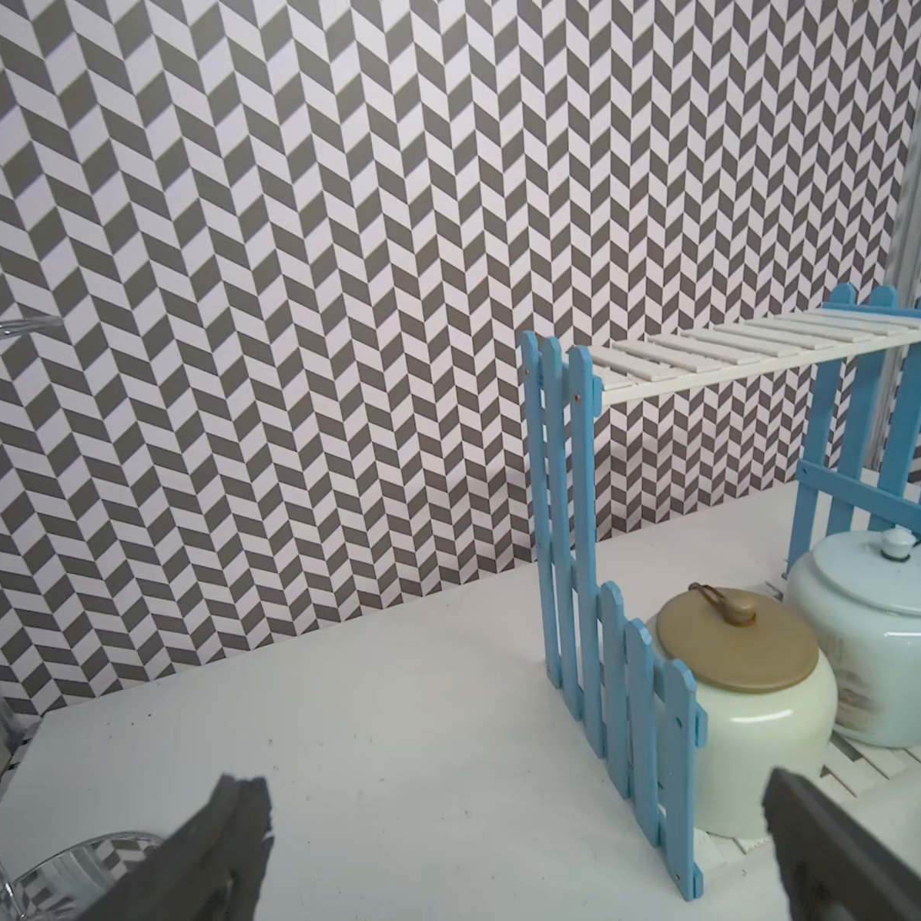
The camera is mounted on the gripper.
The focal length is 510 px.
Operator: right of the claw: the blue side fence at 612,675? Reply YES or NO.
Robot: YES
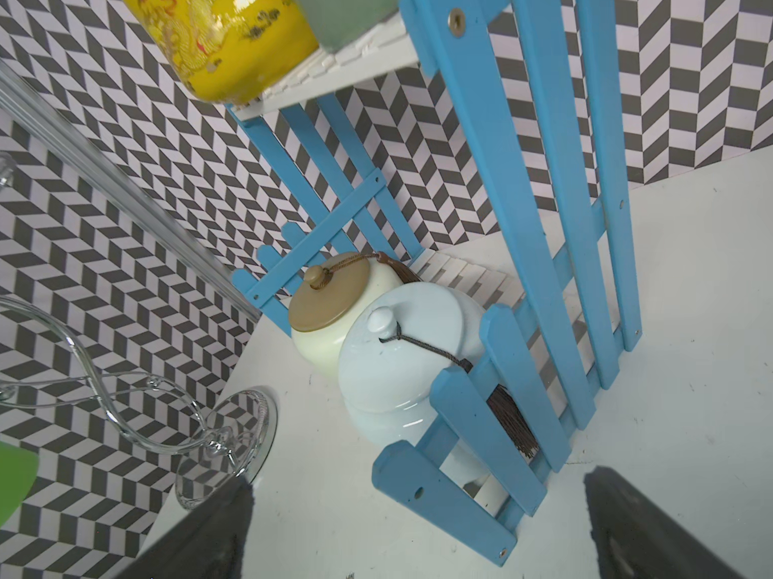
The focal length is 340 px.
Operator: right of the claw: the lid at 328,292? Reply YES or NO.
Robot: NO
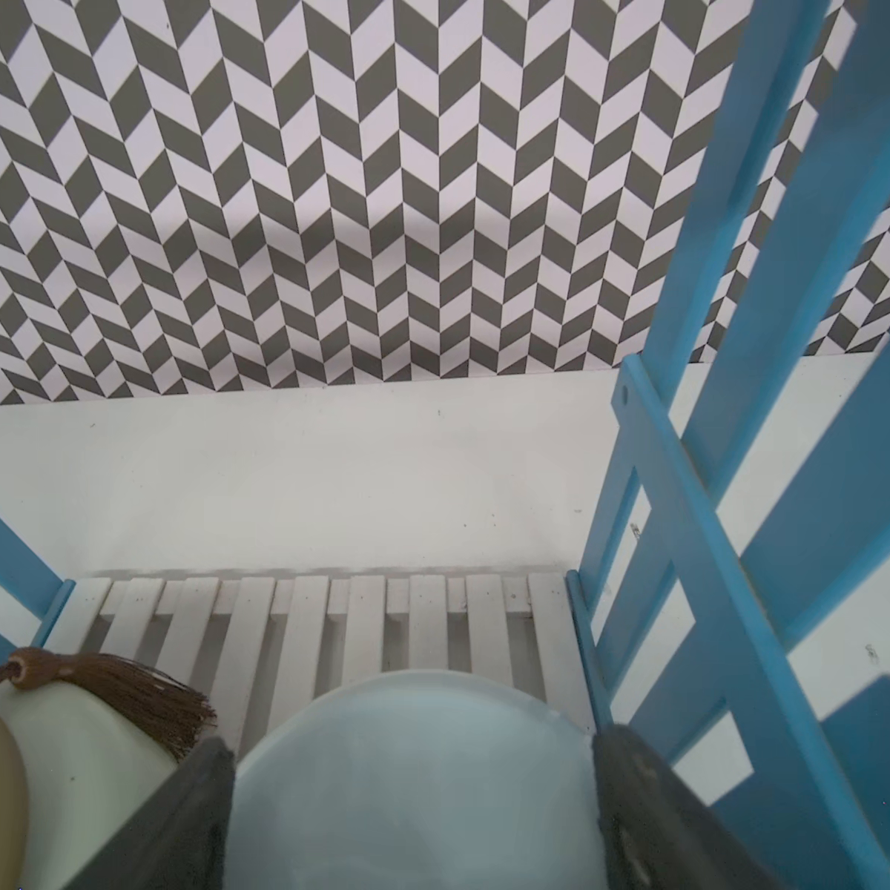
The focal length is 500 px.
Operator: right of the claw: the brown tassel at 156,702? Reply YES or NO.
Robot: NO
